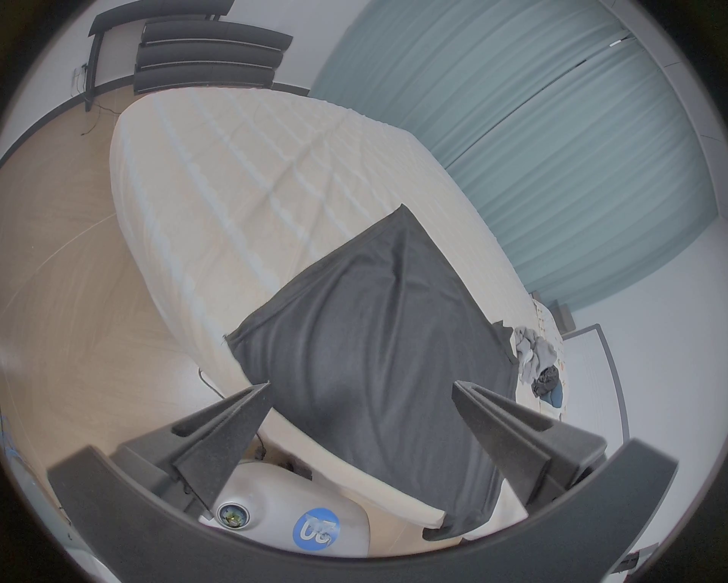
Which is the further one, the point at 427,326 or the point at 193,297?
the point at 427,326

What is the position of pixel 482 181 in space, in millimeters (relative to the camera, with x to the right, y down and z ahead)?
(899, -828, 1221)

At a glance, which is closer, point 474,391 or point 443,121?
point 474,391

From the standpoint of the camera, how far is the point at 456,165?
49.32 inches

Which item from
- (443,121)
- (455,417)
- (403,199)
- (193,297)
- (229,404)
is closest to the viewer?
(229,404)

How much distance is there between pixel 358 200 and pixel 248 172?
0.198 m

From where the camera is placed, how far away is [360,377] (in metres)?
0.211

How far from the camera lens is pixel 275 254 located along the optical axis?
0.216 m

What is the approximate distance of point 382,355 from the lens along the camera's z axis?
240 mm

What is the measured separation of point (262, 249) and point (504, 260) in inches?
49.37

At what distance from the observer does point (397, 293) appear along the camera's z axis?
11.83 inches

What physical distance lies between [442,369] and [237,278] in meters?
0.316

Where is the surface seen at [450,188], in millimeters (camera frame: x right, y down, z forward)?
(466, -549, 916)

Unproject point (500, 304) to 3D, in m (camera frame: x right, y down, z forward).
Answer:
(0.496, 0.043, 0.621)

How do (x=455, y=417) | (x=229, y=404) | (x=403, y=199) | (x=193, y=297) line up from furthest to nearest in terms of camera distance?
(x=403, y=199) → (x=455, y=417) → (x=193, y=297) → (x=229, y=404)

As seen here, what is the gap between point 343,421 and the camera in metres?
0.183

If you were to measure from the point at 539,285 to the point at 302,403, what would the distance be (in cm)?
205.8

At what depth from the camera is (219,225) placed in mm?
185

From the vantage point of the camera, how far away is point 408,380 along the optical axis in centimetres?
24.9

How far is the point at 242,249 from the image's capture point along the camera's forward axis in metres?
0.193

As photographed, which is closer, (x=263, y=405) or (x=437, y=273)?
(x=263, y=405)

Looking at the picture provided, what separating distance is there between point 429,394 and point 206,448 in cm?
28.3

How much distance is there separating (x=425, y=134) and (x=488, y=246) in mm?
1076
